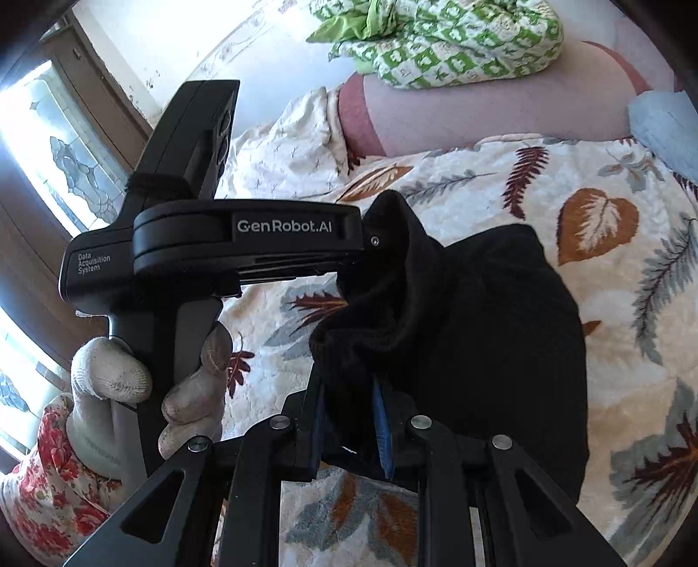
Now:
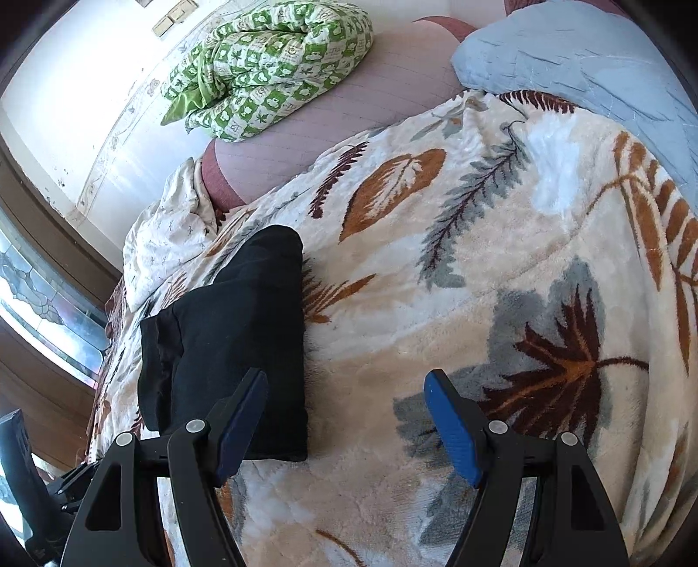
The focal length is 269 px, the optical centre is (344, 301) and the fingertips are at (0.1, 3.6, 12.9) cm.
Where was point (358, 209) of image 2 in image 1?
[569, 233]
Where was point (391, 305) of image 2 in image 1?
[616, 362]
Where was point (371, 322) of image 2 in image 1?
[604, 374]
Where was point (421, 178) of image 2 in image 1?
[621, 229]
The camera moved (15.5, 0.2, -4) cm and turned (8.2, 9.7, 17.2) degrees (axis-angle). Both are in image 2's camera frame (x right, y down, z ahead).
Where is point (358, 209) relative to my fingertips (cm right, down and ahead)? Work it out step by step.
In image 1: (569, 233)
Lens distortion: too large to triangulate
Depth by eye ≈ 28.7 cm
Right of the camera ≈ 1.5 cm
Down from the camera ≈ -10.2 cm
Offset = (right, down, depth) - fingertips = (1.5, -10.2, 28.7) - (0.1, 3.6, 12.9) = (1.4, -13.8, 15.8) cm
Would the fingertips close on that exact spot? no
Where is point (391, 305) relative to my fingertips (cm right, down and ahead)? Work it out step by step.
In image 1: (616, 362)
Lens distortion: too large to triangulate
Depth by eye ≈ 18.5 cm
Right of the camera = (x - centre x) * depth / focal length = (391 - 344) * 18.5 / 269 = 3.2 cm
Down from the camera = (y - centre y) * depth / focal length = (305 - 301) * 18.5 / 269 = 0.3 cm
Offset = (right, down, depth) - fingertips = (3.2, 0.3, 18.5) - (0.1, 3.6, 12.9) = (3.1, -3.3, 5.6) cm
Would the fingertips close on that exact spot? no
